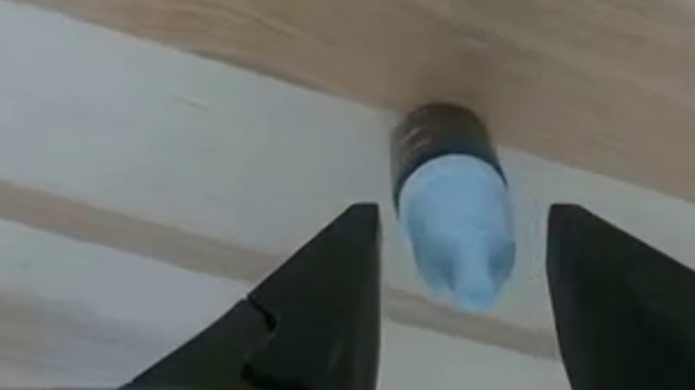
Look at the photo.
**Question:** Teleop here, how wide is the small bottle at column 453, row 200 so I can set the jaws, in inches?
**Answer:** 0.7 inches

